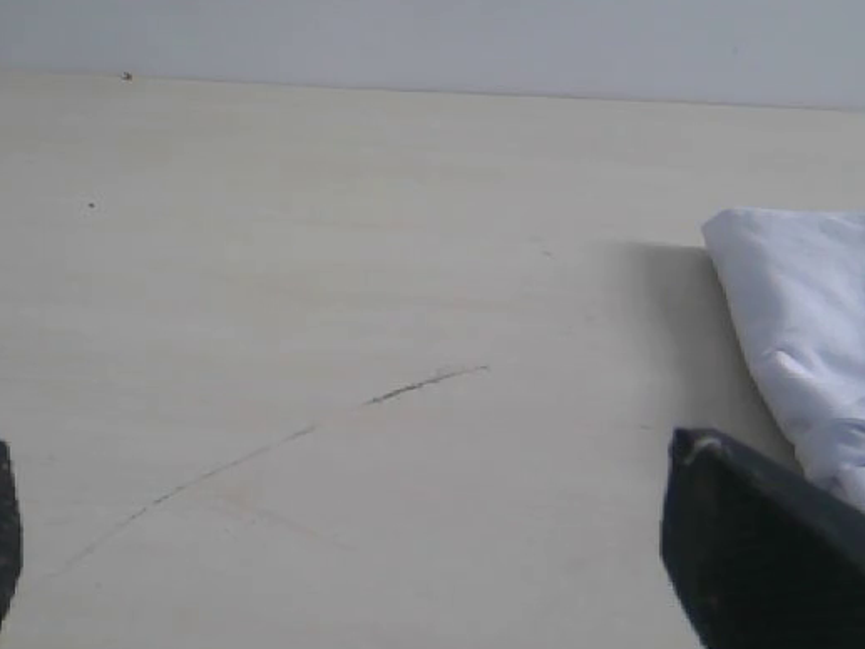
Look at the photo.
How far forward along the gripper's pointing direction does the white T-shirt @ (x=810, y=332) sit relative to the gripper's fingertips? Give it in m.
0.243
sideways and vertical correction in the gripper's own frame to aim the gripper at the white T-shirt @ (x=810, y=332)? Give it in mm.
216 to the right; 84 down
